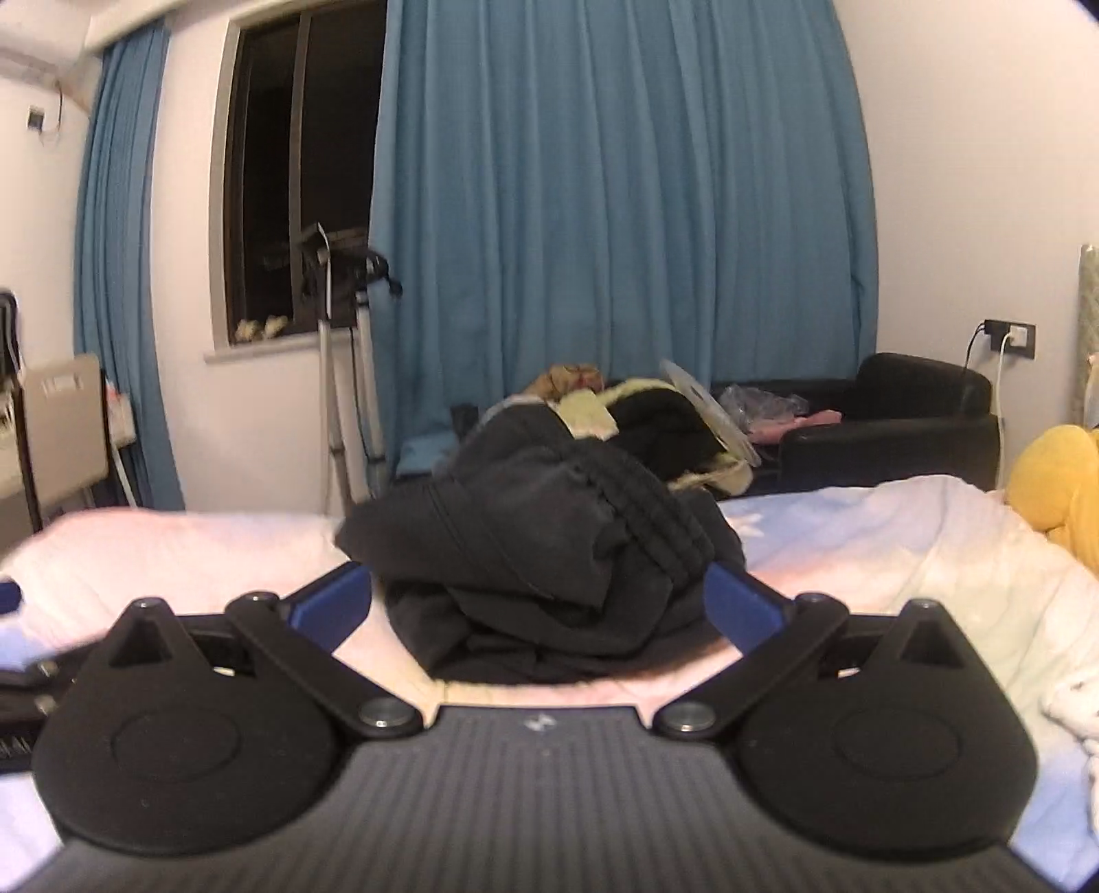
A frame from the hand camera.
Give the 3D distance separating the dark garment seen at (547, 559) and the white bed sheet seen at (928, 538).
Options: 78.3 cm | 135.0 cm | 45.4 cm
=> 45.4 cm
Estimate depth: the white bed sheet seen at (928, 538).
Options: 71.3 cm | 46.0 cm | 110.4 cm
=> 46.0 cm
I'd like the distance from the camera to the dark garment seen at (547, 559).
Options: 36.1 cm | 17.1 cm | 76.3 cm | 161.1 cm
=> 36.1 cm
Would the dark garment seen at (547, 559) go between two walls 40 cm apart?
Options: Yes | No
=> Yes
